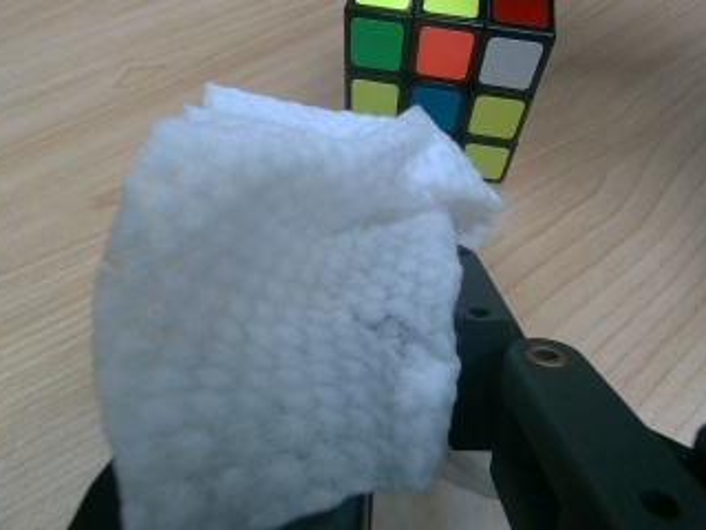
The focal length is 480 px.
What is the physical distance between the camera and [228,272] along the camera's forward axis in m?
0.06

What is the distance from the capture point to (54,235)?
0.504 ft

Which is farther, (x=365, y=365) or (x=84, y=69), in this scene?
(x=84, y=69)

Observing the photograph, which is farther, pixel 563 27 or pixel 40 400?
pixel 563 27

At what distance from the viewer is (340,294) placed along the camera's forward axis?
0.231ft

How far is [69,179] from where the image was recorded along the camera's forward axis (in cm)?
16.7

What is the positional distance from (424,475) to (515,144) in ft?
0.38

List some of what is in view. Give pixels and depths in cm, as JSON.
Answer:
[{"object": "folded white wipe", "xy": [276, 332], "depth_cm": 6.3}]

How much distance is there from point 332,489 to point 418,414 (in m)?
0.02

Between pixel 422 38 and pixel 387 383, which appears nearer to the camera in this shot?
pixel 387 383

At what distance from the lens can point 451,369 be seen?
69 millimetres

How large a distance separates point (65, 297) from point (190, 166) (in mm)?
102

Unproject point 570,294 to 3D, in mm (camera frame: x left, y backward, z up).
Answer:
(-66, -143, -9)

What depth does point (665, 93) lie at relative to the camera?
196 mm

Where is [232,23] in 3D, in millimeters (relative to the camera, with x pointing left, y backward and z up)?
(55, -219, 111)

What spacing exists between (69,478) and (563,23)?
0.26 meters

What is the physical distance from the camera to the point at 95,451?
0.12 metres

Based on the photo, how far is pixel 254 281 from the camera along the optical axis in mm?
64
